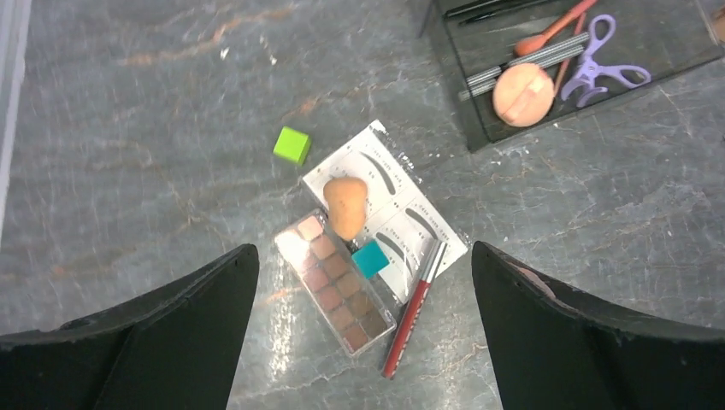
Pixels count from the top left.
- Teleop check — nudging the hand 4.9 cm forward, would it still be short of the teal cube at 371,260? Answer yes or no.
= Yes.
- how far is the teal cube at 371,260 off the gripper centerline, left or right (centimeters)? Just the number. Positive means right.
= 0.5
- What lateral correction lines the TCP up with the brown eyeshadow palette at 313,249 (centimeters)? Just the number. Count right as positive.
= -4.8
- how far till the fingertips are even with the green cube at 293,144
Answer in centimeters. Just the number.
= 17.0
- For alignment with the green cube at 293,144, what lateral step should the arm take (centimeters)? Just the number. Count right as positive.
= -6.3
- Project the fingertip-to-brown eyeshadow palette vector onto the approach axis: how long is it (centimeters)? Just the number.
= 10.4
